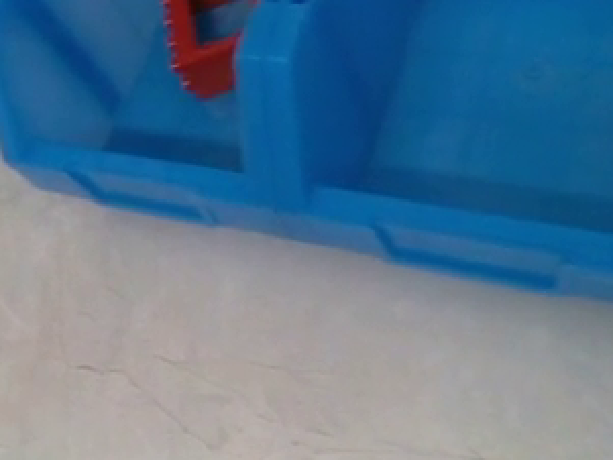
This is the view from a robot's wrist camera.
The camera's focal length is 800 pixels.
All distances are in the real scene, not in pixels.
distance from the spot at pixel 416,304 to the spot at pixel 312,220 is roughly 64 millimeters
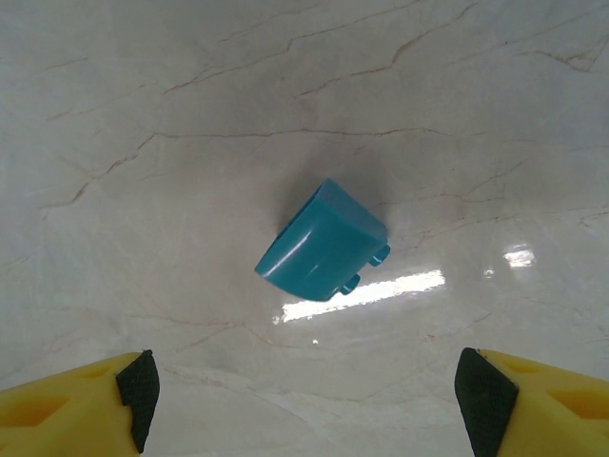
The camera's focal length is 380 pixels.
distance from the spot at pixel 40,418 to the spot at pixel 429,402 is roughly 142 millimeters
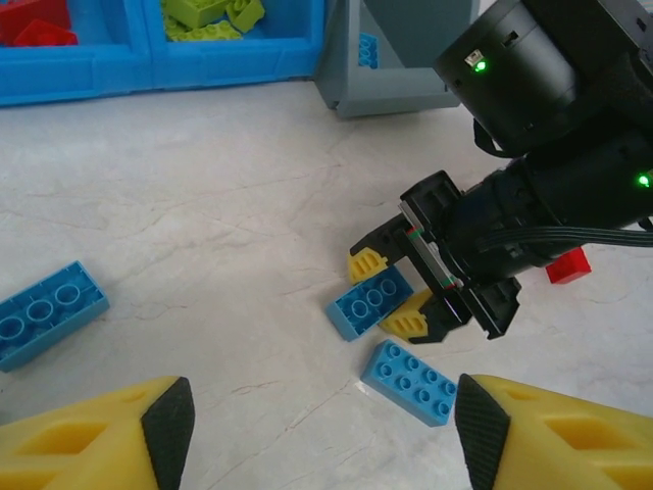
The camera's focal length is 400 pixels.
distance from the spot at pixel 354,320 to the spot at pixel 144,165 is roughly 205 millimeters
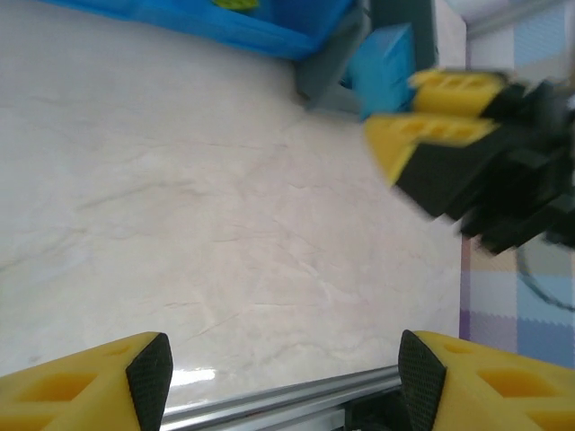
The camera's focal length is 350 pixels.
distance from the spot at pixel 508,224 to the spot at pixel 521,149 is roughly 36 millimeters
